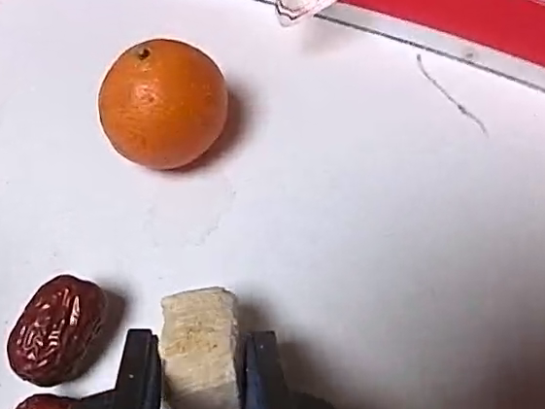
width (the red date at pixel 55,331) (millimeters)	18
